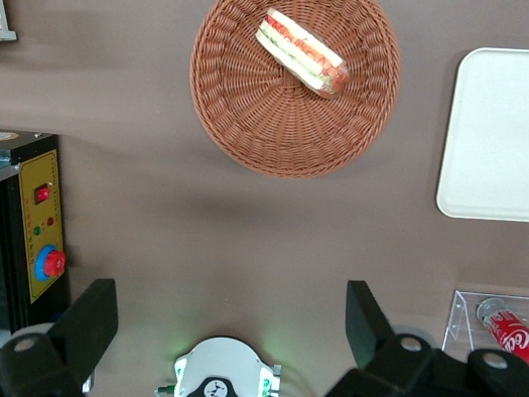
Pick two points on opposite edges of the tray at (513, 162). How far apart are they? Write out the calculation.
Real size ~ 26.9 cm
Edge pixels: (509, 220), (517, 50)
Size in pixels = sqrt((517 - 509)**2 + (220 - 50)**2) = 170 px
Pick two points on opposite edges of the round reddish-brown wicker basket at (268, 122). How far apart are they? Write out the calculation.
Real size ~ 29.0 cm
Edge pixels: (190, 71), (399, 71)
Size in pixels = 399 - 190 = 209 px
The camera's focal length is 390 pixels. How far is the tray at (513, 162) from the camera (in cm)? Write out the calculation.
Depth = focal length * real size / size in pixels = 390 * 26.9 / 170 = 61.7 cm
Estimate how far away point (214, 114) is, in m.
0.59
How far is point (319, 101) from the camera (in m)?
0.60
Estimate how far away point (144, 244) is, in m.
0.70
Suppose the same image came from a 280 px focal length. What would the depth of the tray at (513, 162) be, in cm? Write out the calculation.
Depth = focal length * real size / size in pixels = 280 * 26.9 / 170 = 44.3 cm
